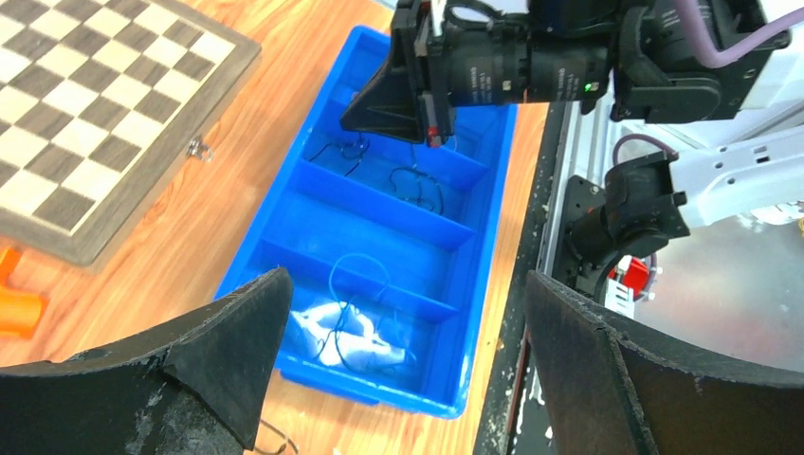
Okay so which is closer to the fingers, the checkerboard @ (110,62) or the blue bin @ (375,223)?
the blue bin
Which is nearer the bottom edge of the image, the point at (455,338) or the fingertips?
the point at (455,338)
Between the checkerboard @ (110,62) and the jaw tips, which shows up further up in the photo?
the checkerboard @ (110,62)
